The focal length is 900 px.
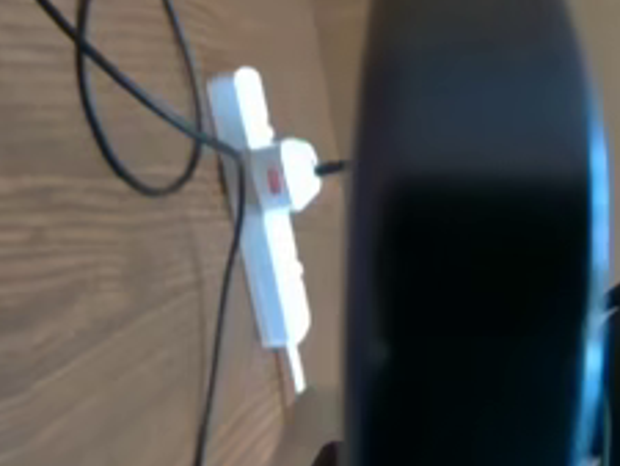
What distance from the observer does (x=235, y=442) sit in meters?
0.597

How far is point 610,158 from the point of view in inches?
36.42

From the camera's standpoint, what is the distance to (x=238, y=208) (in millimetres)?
655

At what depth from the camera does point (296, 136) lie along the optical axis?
0.844 metres

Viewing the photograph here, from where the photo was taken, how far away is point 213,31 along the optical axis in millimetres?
672

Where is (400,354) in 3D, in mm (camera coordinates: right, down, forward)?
(5, 6, 48)

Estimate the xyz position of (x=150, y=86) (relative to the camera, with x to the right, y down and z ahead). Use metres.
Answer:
(-0.096, -0.090, 0.553)

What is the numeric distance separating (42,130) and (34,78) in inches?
0.99

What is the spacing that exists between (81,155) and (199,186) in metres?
0.145

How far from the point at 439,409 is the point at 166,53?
0.558m

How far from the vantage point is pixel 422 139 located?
4.8 cm

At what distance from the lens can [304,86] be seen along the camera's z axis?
2.925 feet

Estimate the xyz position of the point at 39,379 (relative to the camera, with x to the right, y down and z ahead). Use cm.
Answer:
(-11.6, 6.3, 40.6)

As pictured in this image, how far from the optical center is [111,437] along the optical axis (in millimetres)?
457

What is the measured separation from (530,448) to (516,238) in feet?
0.040

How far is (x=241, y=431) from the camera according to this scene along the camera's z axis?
60.9 centimetres

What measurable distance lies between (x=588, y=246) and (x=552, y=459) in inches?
0.49
